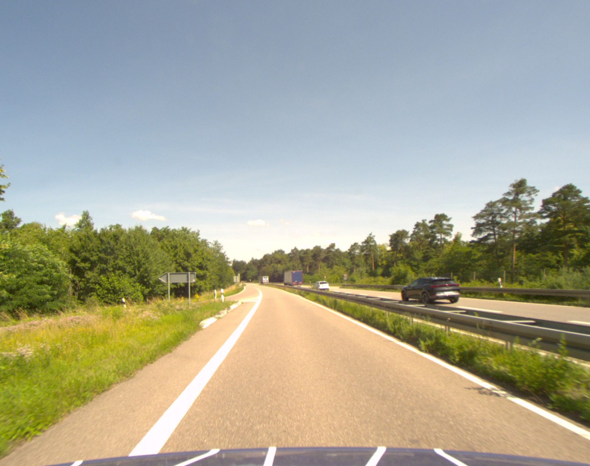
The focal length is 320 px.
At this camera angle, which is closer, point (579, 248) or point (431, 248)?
point (579, 248)

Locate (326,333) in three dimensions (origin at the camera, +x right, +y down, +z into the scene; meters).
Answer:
(0.96, 3.16, 9.78)

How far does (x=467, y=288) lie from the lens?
620 inches

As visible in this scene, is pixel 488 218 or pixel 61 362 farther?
pixel 488 218

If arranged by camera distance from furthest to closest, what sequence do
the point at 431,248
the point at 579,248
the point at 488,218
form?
1. the point at 431,248
2. the point at 488,218
3. the point at 579,248

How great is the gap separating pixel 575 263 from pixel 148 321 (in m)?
73.3

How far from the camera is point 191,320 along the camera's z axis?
39.1 ft

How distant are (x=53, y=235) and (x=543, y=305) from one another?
152 ft

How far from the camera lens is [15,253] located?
21424mm

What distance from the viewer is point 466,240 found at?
267ft

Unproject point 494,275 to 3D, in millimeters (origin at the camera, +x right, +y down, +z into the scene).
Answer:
(38007, 8611, 64569)

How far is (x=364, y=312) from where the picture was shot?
13.7 m

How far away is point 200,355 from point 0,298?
4.57 m

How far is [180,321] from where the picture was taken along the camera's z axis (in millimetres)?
11933

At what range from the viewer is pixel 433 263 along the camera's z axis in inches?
2906

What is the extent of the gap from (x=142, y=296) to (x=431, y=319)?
30709 mm

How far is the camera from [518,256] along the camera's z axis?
231ft

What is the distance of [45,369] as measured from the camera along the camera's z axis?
5.57m

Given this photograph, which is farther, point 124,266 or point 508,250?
point 508,250

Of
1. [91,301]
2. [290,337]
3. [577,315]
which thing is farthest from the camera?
[91,301]

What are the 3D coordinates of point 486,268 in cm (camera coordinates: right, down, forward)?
(3499, 703, 6214)

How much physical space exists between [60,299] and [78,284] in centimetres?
693

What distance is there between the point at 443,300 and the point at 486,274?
55.2 metres
